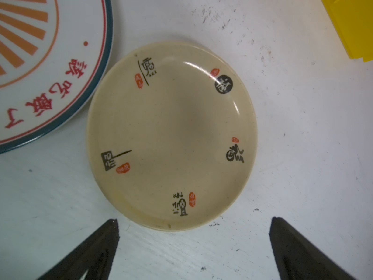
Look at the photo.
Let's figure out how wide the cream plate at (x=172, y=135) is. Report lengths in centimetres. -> 15.1 cm
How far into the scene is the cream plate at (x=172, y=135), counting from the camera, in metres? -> 0.145 m
